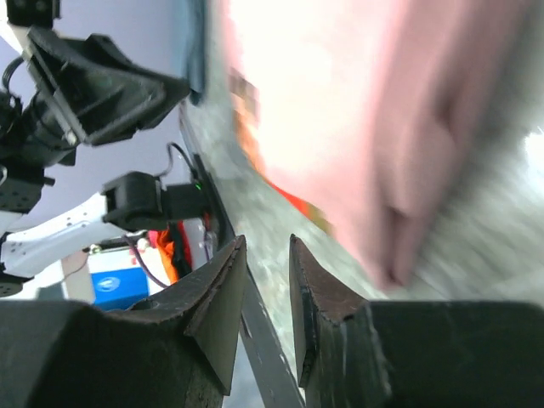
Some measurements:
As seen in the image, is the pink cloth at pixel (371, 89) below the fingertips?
no
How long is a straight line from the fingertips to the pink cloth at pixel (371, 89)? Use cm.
7.7 centimeters
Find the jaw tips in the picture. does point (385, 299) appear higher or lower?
lower
